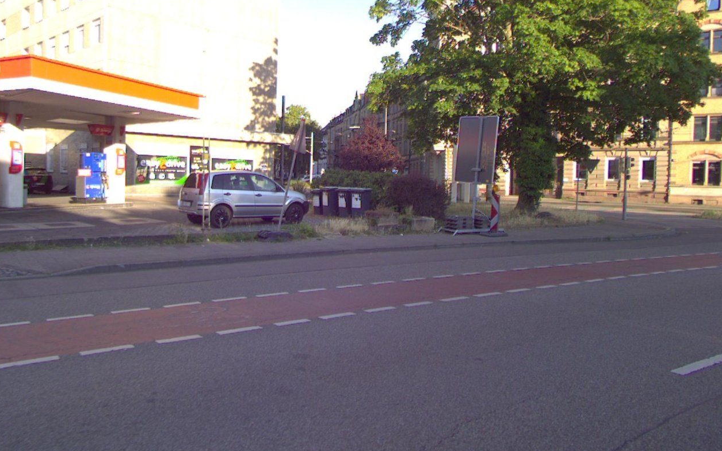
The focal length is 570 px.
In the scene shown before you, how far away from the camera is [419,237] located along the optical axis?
15.9 m

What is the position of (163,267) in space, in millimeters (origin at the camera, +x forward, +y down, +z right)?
(10427, 768, -3709)

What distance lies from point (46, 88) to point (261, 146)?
2307 cm

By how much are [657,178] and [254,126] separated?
35.6m

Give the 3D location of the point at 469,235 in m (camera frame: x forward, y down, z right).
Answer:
(16.88, 0.26, 3.00)

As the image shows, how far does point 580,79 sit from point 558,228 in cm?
642

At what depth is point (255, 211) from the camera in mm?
15930

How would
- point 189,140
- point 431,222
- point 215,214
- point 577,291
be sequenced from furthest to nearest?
point 189,140
point 431,222
point 215,214
point 577,291

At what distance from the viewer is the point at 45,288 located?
7.91 metres

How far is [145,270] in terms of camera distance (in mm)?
9858

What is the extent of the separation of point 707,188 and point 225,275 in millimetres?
50910

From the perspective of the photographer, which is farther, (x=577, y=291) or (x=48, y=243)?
(x=48, y=243)

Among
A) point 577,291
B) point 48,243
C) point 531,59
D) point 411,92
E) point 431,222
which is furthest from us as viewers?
point 411,92

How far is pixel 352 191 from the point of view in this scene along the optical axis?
763 inches

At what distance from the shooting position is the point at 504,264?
1172 cm

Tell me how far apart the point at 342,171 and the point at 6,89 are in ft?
40.8

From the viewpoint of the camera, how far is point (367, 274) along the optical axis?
9.98m

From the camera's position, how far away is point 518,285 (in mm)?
9267

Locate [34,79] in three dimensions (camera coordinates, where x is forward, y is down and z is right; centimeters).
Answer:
(1464, -390, -907)

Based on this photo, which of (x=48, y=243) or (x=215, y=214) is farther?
(x=215, y=214)

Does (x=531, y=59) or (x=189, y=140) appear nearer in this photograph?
(x=531, y=59)

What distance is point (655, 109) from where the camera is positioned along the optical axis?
2266 cm

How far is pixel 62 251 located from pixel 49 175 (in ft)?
78.0
